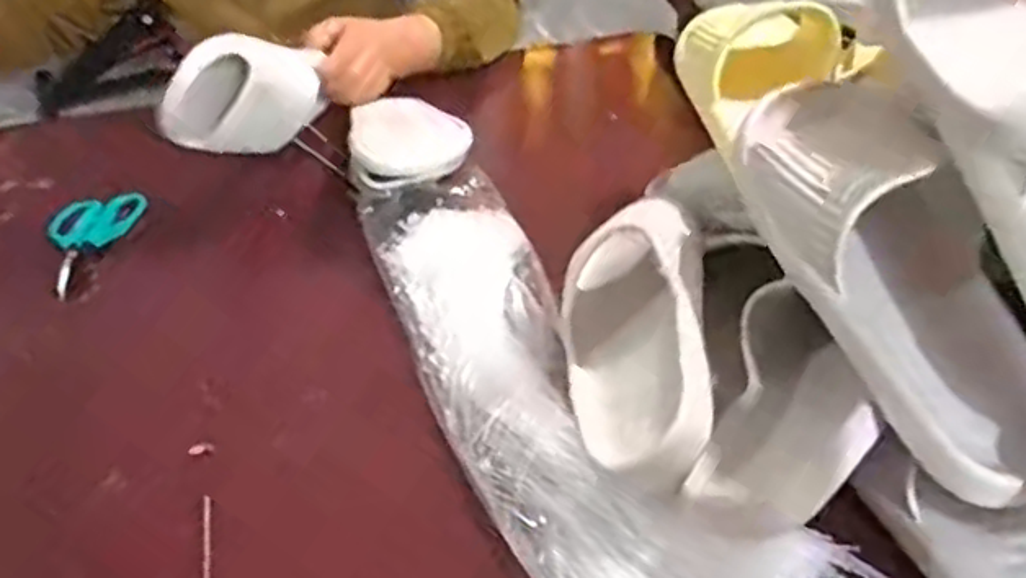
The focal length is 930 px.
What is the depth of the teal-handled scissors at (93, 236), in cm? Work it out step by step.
Opposite edges: (146, 196), (55, 294)
Real span parallel to the image plane ≈ 11.9 cm
Apparent span = √((146 − 55)² + (294 − 196)²) = 134 px
Distance from the camera = focal length × real span ÷ apparent span = 930 × 11.9 ÷ 134 = 82.6 cm
